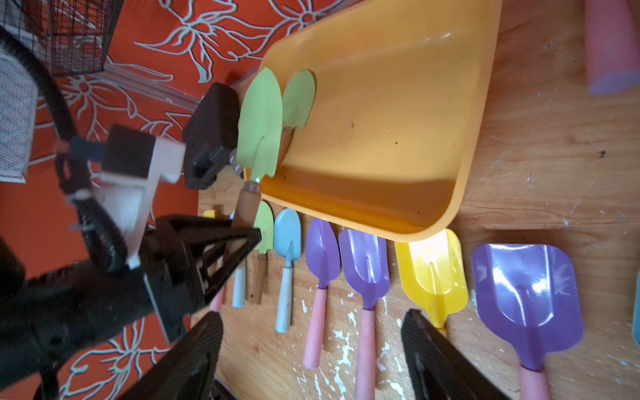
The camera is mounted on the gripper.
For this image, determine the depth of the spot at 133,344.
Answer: About 62.5 centimeters from the camera.
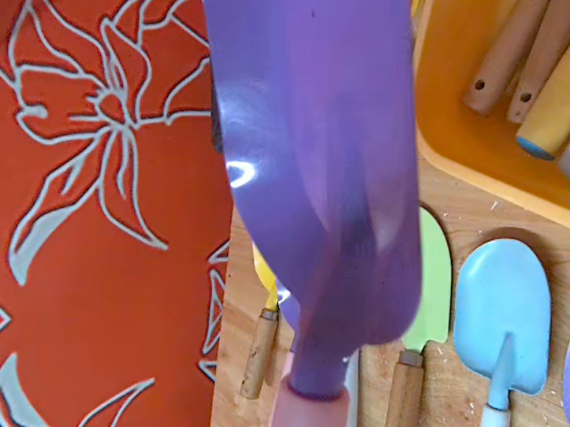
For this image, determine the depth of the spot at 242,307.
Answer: About 67.9 centimeters from the camera.
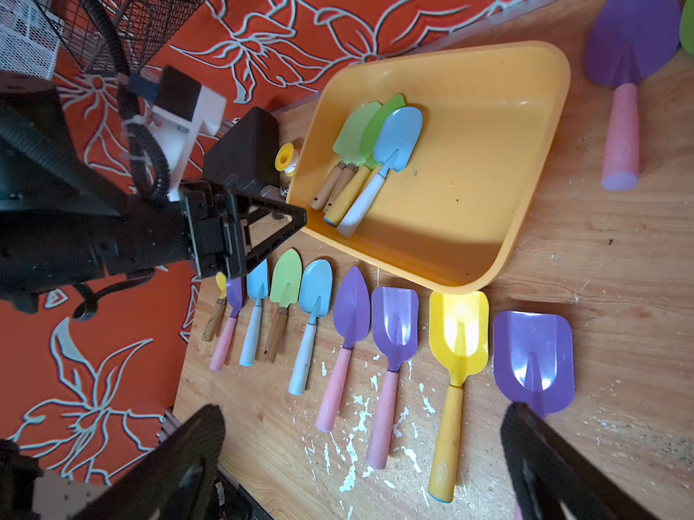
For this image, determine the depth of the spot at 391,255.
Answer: About 41.6 centimeters from the camera.
